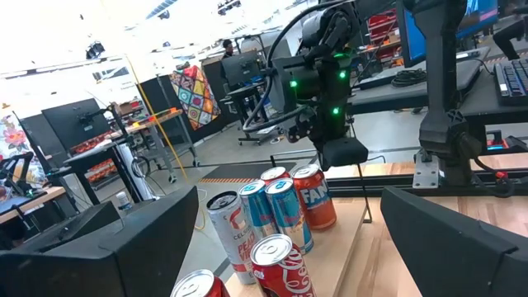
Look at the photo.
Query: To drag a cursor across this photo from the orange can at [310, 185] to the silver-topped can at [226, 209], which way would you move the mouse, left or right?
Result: Left.
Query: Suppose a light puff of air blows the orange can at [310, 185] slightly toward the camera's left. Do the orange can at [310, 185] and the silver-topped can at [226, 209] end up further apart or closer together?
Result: Closer together.
